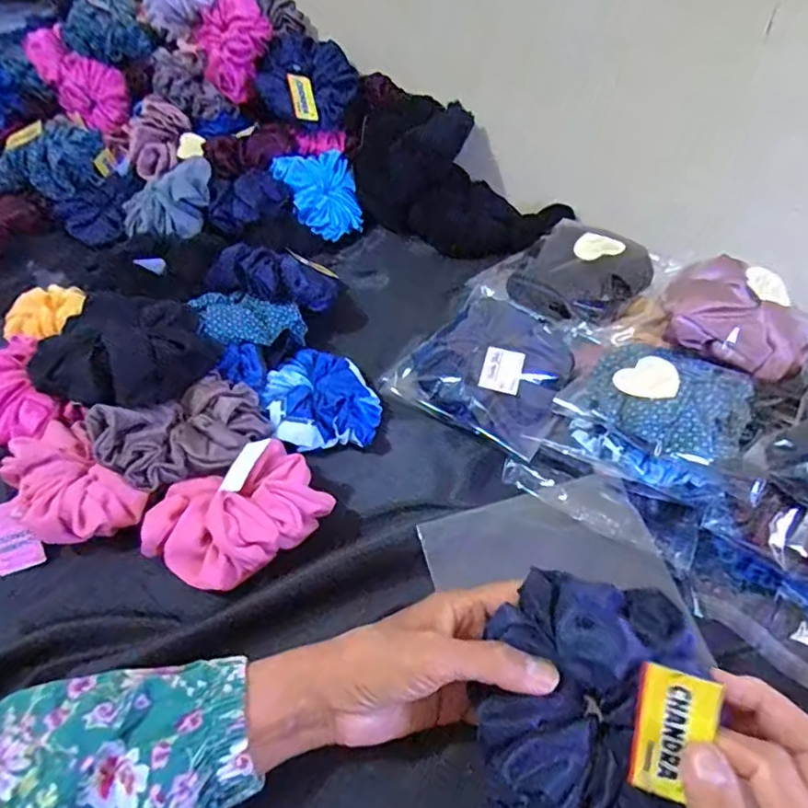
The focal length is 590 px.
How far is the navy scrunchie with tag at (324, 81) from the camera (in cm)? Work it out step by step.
Edge pixels: (254, 82), (359, 82)
Real size ≈ 13.6 cm
Apparent size = 359 - 254 = 105 px
Depth = focal length * real size / apparent size = 590 * 13.6 / 105 = 76.4 cm
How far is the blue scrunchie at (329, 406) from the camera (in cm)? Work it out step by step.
Edge pixels: (261, 400), (380, 400)
Real size ≈ 10.3 cm
Apparent size = 380 - 261 = 119 px
Depth = focal length * real size / apparent size = 590 * 10.3 / 119 = 51.1 cm
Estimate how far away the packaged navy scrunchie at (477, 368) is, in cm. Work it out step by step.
Edge pixels: (398, 361), (547, 433)
Real size ≈ 14.3 cm
Apparent size = sqrt((547 - 398)^2 + (433 - 361)^2) = 165 px
Depth = focal length * real size / apparent size = 590 * 14.3 / 165 = 51.1 cm
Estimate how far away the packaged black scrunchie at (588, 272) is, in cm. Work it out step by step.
Edge pixels: (525, 253), (640, 294)
Real size ≈ 11.7 cm
Apparent size = sqrt((640 - 525)^2 + (294 - 253)^2) = 122 px
Depth = focal length * real size / apparent size = 590 * 11.7 / 122 = 56.6 cm
